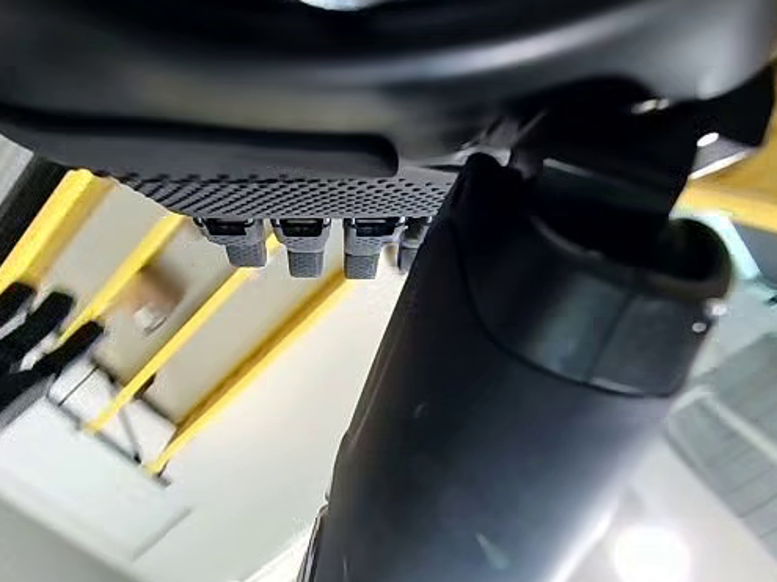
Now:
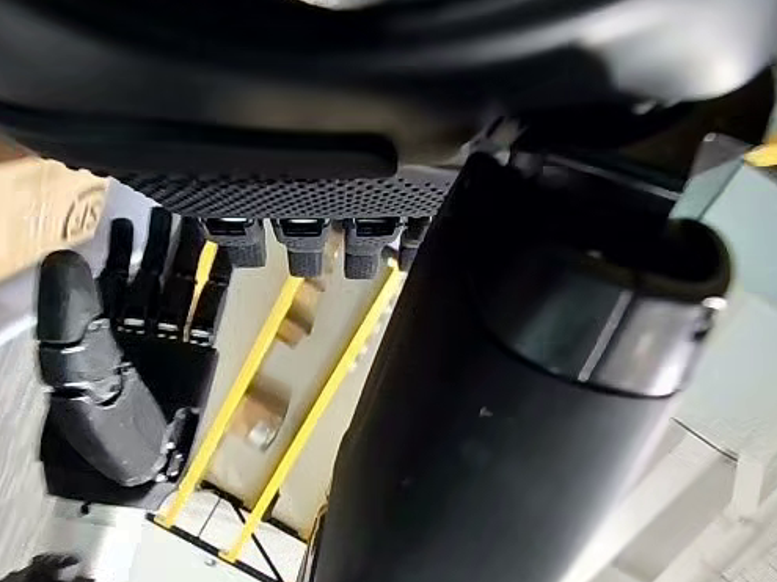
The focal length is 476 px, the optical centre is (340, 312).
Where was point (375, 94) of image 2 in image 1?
on the gripper
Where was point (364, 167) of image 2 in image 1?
on the gripper
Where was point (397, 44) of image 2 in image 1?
on the gripper
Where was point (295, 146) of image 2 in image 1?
on the gripper
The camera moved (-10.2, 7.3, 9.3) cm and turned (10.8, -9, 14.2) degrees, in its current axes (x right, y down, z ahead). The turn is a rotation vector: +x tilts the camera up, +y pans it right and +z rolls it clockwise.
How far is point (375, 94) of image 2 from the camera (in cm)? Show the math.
In image 1: it moves with the camera, so can't triangulate
Depth ≈ 5.2 cm
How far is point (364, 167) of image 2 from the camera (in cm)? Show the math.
In image 1: it moves with the camera, so can't triangulate
Depth ≈ 6.2 cm
